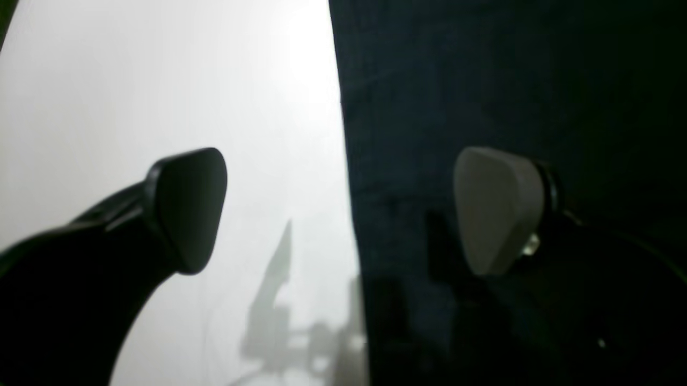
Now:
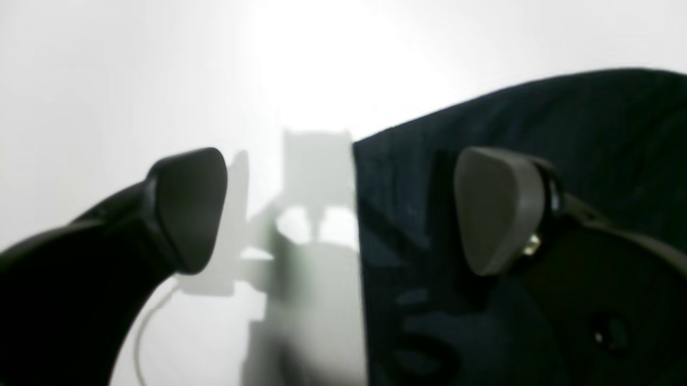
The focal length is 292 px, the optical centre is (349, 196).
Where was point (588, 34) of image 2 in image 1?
out of view
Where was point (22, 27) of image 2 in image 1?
out of view
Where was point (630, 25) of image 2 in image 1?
out of view
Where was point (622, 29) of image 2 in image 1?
out of view
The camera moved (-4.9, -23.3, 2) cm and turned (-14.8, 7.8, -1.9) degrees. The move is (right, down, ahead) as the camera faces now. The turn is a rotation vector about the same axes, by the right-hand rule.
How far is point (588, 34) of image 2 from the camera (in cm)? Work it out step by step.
In image 1: out of view, so can't triangulate
Depth: about 15.3 cm
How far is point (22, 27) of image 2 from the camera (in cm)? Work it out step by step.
In image 1: out of view, so can't triangulate
Depth: about 15.8 cm
